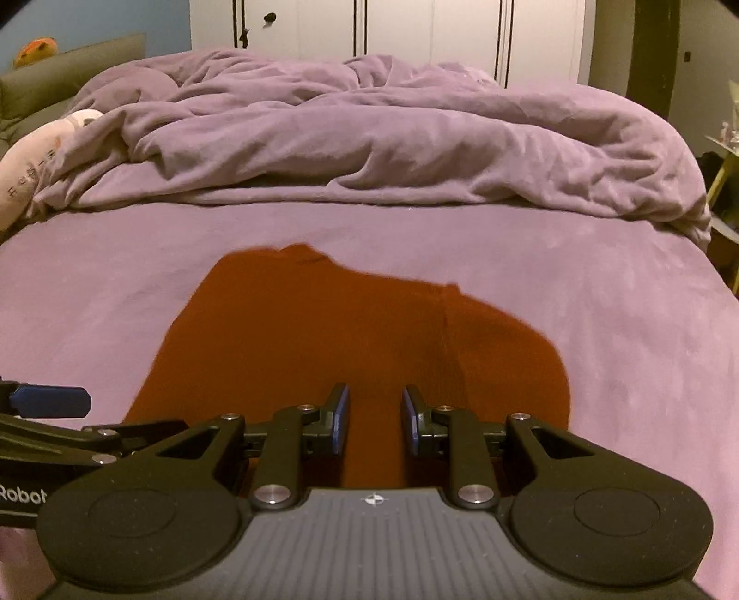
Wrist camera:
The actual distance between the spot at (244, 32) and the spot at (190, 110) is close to 174.4 cm.
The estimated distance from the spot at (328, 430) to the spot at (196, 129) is 55.2 cm.
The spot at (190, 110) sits 53.4 cm from the camera.
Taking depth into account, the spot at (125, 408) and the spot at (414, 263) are 27.1 cm apart.
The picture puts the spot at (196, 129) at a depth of 44.5 cm.
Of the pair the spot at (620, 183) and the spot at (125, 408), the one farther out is the spot at (620, 183).
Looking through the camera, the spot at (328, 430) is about 9.3 cm away.
